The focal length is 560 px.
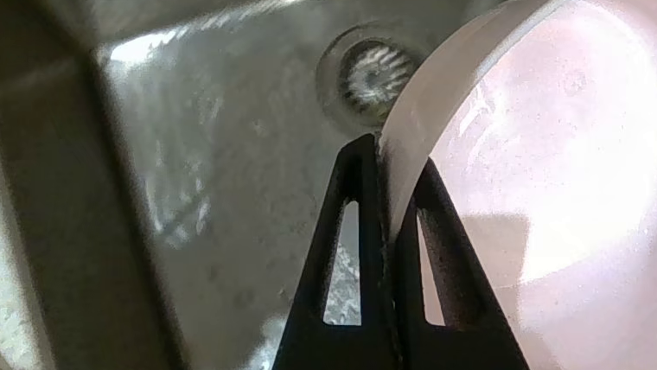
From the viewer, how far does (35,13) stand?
384 mm

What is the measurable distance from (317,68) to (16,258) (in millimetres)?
330

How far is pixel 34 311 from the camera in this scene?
9.20 inches

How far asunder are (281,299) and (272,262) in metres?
0.03

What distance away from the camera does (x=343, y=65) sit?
515 mm

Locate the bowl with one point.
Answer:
(633, 191)

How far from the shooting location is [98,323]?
304 millimetres

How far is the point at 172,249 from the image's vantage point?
463 millimetres

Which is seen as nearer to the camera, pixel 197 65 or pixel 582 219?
pixel 582 219

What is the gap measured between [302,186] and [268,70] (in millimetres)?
111

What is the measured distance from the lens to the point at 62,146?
0.35 meters

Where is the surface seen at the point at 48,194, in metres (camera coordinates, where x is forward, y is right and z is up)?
(0.297, -0.149, -0.005)

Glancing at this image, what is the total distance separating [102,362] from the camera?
0.29m

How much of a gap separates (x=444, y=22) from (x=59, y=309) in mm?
419

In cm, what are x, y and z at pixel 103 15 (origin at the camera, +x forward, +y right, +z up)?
(45.4, -18.4, 13.9)

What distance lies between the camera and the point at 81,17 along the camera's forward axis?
1.460ft
